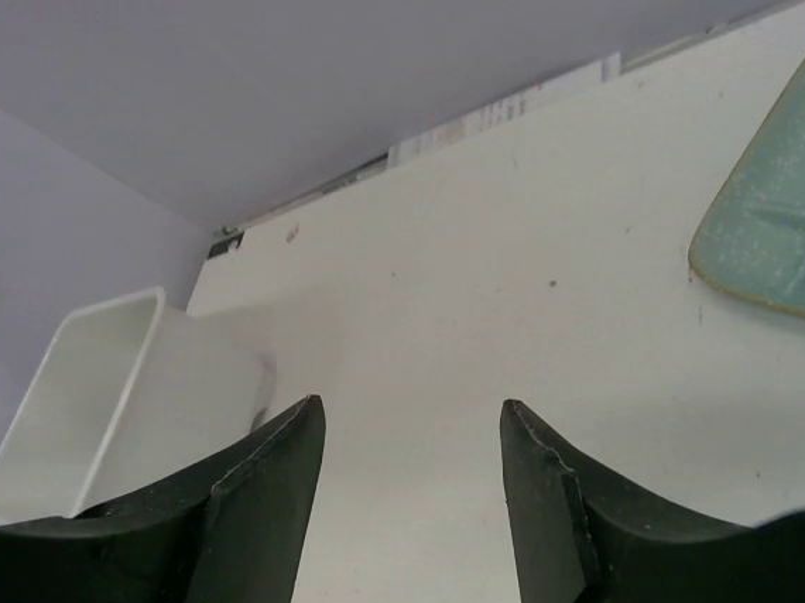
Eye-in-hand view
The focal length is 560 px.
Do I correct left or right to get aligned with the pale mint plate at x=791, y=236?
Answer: right
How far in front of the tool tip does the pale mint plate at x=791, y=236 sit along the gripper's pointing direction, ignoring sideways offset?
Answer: 19.8 centimetres
